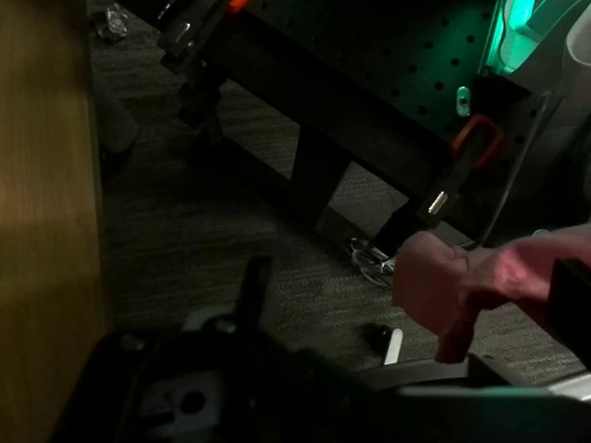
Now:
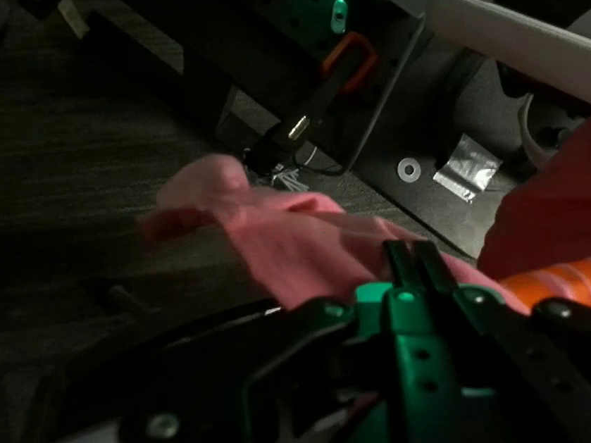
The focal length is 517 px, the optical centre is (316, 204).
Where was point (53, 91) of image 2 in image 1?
[170, 198]
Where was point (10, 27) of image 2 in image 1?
[136, 144]
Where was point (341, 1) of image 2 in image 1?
[464, 88]
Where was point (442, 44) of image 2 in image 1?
[563, 120]
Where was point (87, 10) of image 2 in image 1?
[200, 126]
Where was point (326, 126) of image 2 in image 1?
[460, 201]
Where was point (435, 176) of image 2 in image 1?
hidden
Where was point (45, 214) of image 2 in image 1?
[159, 311]
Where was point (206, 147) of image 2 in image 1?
[305, 242]
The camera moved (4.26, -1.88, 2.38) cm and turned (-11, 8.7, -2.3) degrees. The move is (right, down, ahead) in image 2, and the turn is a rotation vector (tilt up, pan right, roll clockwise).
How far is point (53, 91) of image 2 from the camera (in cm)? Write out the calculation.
Same point in image 1: (170, 198)
Lens distortion: small
Without the rotation = (170, 198) rotated by (11, -8.7, 2.3) degrees = (78, 86)
Parallax in x = 78 - 53 = 25 px
Pixels from centre = 78 - 316 = -238 px
Depth = (focal length · move right - pixels from centre · move ahead) / parallax = (517 · 4.26 - (-238) · 2.38) / 25 = (2202.42 - (-566.44)) / 25 = 2768.86 / 25 = 110.8 cm
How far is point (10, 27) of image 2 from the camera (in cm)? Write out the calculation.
Same point in image 1: (136, 144)
Lens distortion: small
Without the rotation = (136, 144) rotated by (11, -8.7, 2.3) degrees = (36, 22)
Parallax in x = 36 - 10 = 26 px
Pixels from centre = 36 - 316 = -280 px
Depth = (focal length · move right - pixels from centre · move ahead) / parallax = (517 · 4.26 - (-280) · 2.38) / 26 = (2202.42 - (-666.4)) / 26 = 2868.82 / 26 = 110.3 cm
